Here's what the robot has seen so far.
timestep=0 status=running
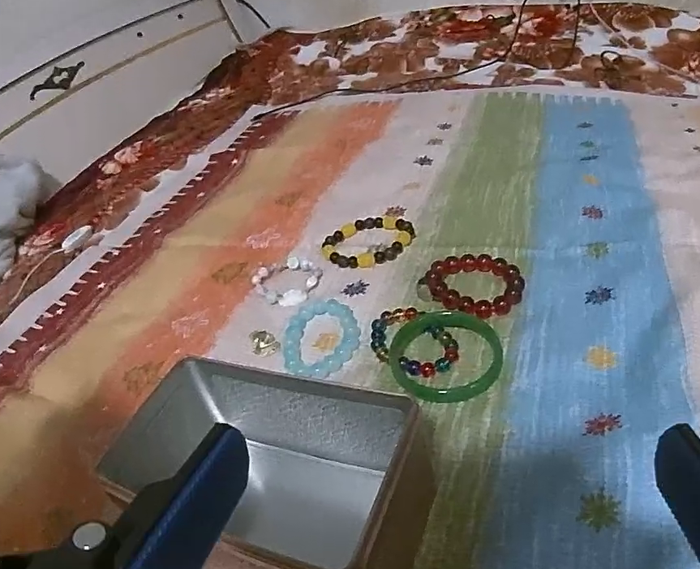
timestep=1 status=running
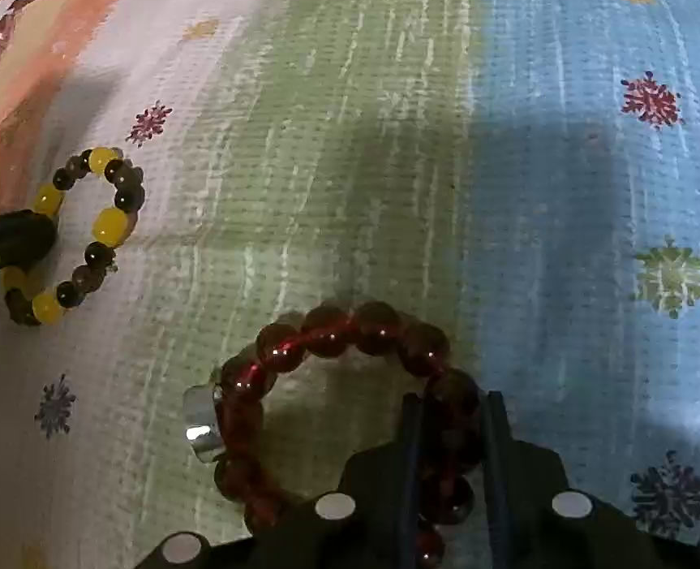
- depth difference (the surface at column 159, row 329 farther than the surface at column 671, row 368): 4.8 cm
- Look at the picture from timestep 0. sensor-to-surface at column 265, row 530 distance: 24.8 cm
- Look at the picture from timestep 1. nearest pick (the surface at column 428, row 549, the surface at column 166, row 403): The surface at column 428, row 549
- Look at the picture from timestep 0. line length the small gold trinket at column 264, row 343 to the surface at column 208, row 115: 69.9 cm
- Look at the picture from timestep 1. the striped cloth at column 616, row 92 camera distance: 13.3 cm
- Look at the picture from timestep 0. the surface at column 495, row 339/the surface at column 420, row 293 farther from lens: The surface at column 420, row 293
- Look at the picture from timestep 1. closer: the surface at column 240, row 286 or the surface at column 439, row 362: The surface at column 439, row 362
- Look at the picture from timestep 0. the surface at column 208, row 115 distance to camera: 92.0 cm
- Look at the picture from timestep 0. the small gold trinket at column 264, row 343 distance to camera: 37.2 cm
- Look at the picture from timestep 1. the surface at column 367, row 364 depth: 12.6 cm
